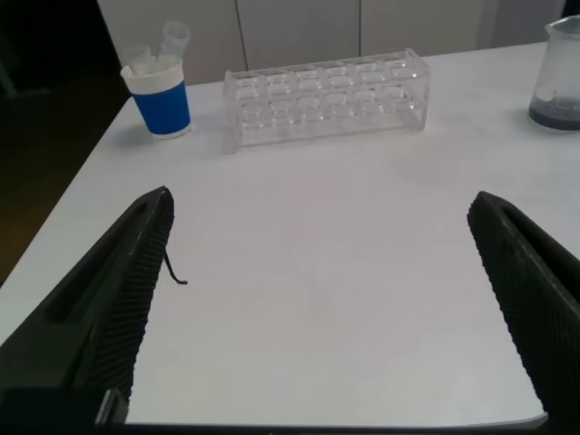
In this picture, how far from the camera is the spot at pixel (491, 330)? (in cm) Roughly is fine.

Approx. 27 cm

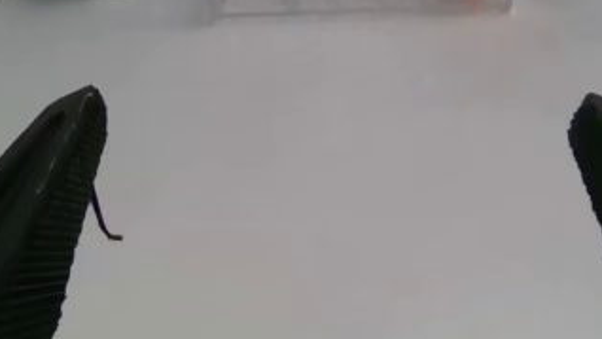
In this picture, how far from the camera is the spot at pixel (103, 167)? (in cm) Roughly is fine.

Approx. 36 cm

